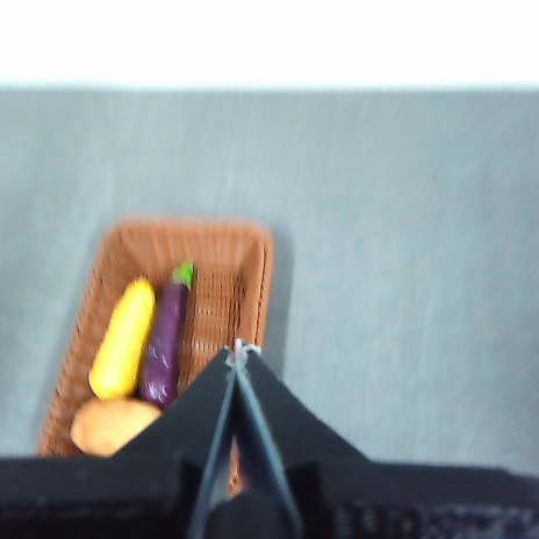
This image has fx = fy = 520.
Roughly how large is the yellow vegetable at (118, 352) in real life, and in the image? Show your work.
Physical size ≈ 13.2 cm
Edges: (108, 397), (136, 279)
Size in pixels = √((136 − 108)² + (397 − 279)²) = 121 px
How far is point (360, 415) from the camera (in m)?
0.522
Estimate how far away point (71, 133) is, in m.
0.767
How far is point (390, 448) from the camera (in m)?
0.503
